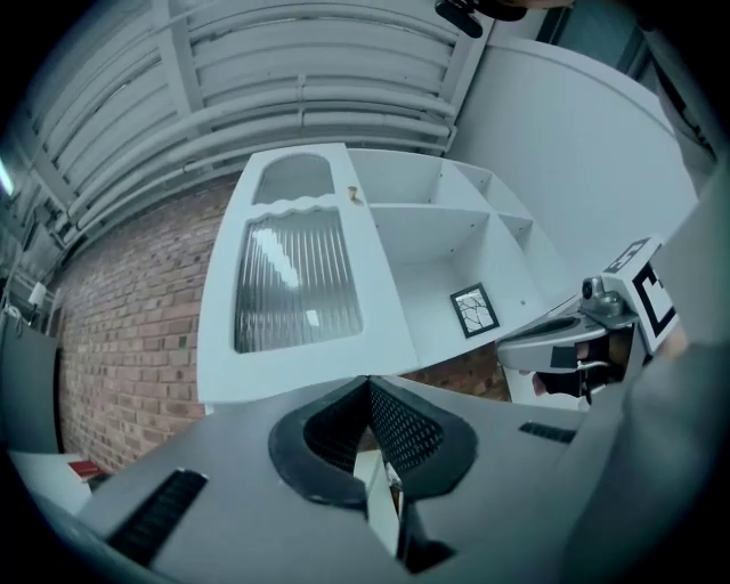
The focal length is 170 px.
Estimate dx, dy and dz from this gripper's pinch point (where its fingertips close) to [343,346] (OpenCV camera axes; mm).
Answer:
(-36, 15, 97)

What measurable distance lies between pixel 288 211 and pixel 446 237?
17.86 inches

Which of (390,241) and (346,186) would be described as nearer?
(346,186)

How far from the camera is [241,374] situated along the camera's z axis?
6.83 inches

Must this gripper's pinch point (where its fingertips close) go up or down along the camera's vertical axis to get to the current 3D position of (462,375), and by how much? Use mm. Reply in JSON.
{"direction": "down", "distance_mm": 238}

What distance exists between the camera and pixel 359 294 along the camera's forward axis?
239 millimetres

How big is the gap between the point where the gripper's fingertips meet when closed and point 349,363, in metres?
0.099

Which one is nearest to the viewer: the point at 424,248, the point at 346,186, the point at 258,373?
the point at 258,373

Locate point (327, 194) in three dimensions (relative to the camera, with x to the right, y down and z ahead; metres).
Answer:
(-0.080, -0.200, 0.325)

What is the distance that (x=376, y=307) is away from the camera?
0.766 feet

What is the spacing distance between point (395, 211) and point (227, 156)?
117.8 cm

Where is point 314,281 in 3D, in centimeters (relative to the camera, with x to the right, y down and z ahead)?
(-7.7, -1.4, 24.7)

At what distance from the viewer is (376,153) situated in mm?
498

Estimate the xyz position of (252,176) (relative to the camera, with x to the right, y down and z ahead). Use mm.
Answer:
(-286, -289, 339)

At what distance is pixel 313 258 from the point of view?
0.264 m

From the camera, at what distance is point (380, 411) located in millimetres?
89

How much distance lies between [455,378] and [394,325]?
0.457 m

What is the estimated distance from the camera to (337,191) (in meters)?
0.333

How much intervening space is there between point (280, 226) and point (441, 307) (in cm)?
50.9

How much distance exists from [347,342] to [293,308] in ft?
0.288

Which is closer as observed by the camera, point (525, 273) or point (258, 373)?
point (258, 373)

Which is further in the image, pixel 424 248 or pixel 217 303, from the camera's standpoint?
pixel 424 248

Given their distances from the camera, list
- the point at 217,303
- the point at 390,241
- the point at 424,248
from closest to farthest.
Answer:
the point at 217,303
the point at 390,241
the point at 424,248

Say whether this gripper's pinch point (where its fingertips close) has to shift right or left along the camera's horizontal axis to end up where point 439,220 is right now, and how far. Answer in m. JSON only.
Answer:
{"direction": "right", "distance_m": 0.189}

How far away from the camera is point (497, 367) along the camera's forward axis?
0.534 metres

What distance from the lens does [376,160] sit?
52.0cm

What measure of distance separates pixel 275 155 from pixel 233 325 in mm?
491
